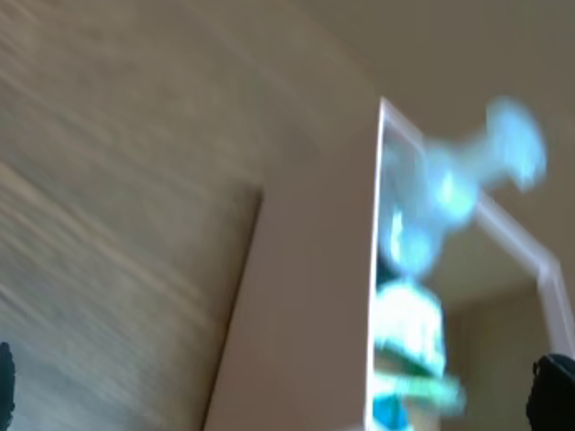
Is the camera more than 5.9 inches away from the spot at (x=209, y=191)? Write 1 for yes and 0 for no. 1
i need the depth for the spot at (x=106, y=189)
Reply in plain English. The distance between the lens and the spot at (x=106, y=189) is 11 inches.
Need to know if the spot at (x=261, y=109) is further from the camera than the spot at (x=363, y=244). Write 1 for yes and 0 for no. 1
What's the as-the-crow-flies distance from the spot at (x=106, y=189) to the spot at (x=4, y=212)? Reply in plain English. Going straight from the spot at (x=106, y=189) to the spot at (x=4, y=212) covers 2 inches.
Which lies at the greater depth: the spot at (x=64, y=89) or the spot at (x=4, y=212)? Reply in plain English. From the camera's viewpoint, the farther of the spot at (x=64, y=89) and the spot at (x=4, y=212) is the spot at (x=64, y=89).
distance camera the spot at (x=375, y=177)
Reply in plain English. By my estimate, the spot at (x=375, y=177) is 10 inches from the camera.
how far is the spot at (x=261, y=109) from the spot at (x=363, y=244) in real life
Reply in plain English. Going straight from the spot at (x=363, y=244) to the spot at (x=261, y=109) covers 8 inches.
